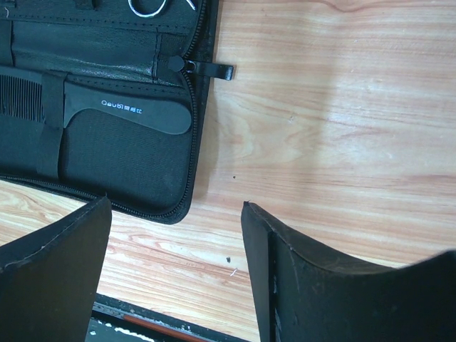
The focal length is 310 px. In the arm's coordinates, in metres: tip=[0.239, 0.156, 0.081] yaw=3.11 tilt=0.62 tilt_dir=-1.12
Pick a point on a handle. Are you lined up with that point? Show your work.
Handle: at (73, 106)
Going straight down, the gripper lands at: (211, 163)
Offset right in the image ≈ -0.095 m
Offset up in the image ≈ 0.038 m
Image right, in the arm's axes = (cos(yaw), sin(yaw)) = (cos(3.11), sin(3.11)) = (-1.000, 0.032)
Image up, in the arm's axes = (-sin(yaw), cos(yaw)) = (-0.032, -1.000)
Move = offset right · image right + offset up · image up = -0.095 · (-1.000, 0.032) + 0.038 · (-0.032, -1.000) = (0.094, -0.041) m
Goal = tip + move = (0.239, 0.156) + (0.094, -0.041) = (0.333, 0.115) m
Distance to move = √(0.094² + (-0.041)²) = 0.103 m
Lined up (within 0.02 m)? 0.103 ≥ 0.02, so no
